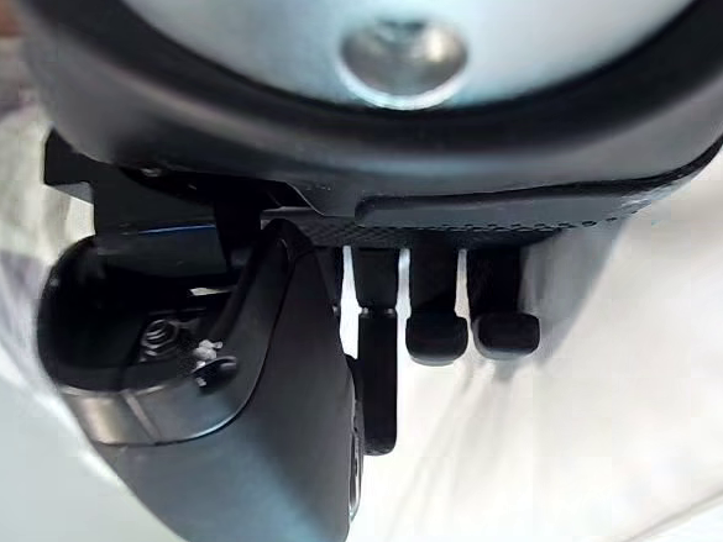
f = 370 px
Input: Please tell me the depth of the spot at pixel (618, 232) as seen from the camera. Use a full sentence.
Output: The depth at the spot at pixel (618, 232) is 10.6 centimeters.
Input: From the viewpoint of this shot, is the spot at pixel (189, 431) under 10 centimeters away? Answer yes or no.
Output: yes
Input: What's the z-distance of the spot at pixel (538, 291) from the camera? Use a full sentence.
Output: From the lens, the spot at pixel (538, 291) is about 12.1 centimeters away.
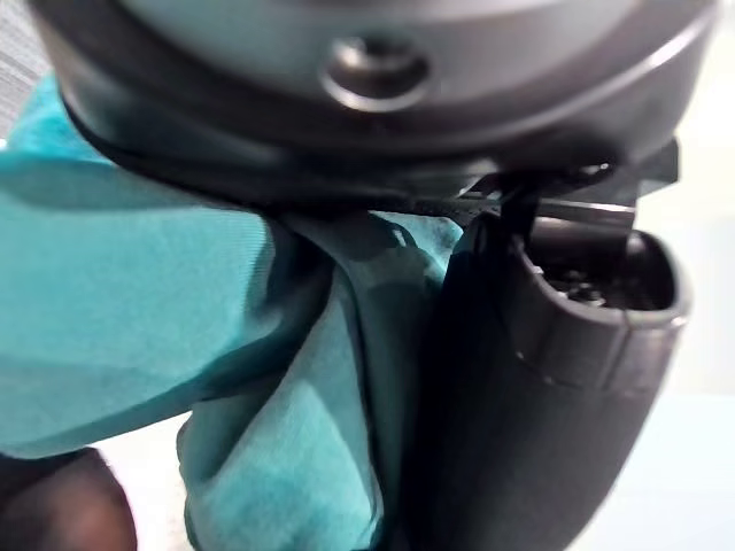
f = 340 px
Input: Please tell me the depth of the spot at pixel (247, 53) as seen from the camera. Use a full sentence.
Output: The depth at the spot at pixel (247, 53) is 4.2 centimeters.
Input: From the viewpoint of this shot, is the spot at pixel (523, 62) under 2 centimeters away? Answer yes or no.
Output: no
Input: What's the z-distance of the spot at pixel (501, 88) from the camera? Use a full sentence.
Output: From the lens, the spot at pixel (501, 88) is about 4.5 centimeters away.
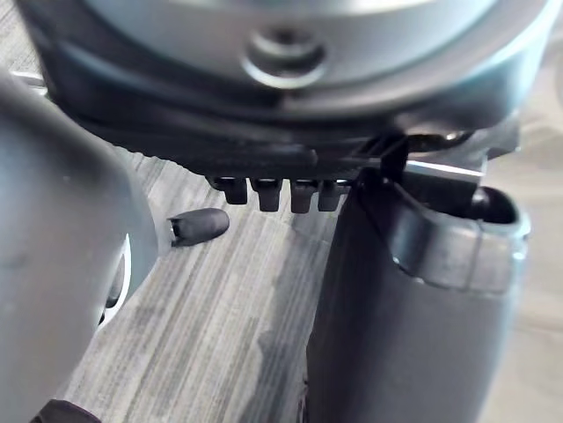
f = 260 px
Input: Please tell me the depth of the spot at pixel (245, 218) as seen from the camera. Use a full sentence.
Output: The depth at the spot at pixel (245, 218) is 60.1 centimeters.
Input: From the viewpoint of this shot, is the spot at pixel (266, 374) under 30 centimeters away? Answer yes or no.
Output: no
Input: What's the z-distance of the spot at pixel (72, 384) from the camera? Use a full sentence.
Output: From the lens, the spot at pixel (72, 384) is about 47.7 centimeters away.
